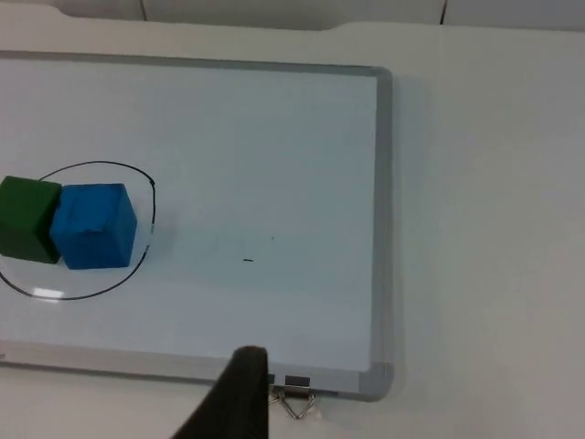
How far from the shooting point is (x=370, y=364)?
40.2cm

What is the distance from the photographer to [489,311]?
0.432 meters

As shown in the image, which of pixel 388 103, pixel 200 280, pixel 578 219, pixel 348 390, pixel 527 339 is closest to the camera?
pixel 348 390

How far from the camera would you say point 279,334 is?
1.374ft

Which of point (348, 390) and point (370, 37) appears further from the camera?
point (370, 37)

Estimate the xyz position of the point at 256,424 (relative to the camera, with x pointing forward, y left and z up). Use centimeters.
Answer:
(9.5, 0.6, -3.2)

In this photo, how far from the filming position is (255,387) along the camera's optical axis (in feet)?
0.321

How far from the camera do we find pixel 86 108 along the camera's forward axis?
599 millimetres

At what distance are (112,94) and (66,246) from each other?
0.801 feet

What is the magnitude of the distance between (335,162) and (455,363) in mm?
223

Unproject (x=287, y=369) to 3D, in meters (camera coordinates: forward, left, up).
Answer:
(0.398, 0.003, -0.096)

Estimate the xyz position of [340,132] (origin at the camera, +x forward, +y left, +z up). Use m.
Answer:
(0.565, -0.050, 0.105)

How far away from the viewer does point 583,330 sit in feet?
1.377

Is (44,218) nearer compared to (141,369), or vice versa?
(141,369)

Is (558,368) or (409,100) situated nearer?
(558,368)

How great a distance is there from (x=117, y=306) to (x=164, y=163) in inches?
6.43

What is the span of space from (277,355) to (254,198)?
159mm

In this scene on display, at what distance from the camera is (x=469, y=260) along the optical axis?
464 millimetres

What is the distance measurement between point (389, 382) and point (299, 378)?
2.51 inches

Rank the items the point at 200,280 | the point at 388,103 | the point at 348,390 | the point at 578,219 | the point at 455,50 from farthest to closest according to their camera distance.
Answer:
the point at 455,50
the point at 388,103
the point at 578,219
the point at 200,280
the point at 348,390

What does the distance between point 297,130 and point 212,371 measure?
0.272 meters

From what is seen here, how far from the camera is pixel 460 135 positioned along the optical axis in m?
0.564

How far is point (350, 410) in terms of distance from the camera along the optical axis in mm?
384
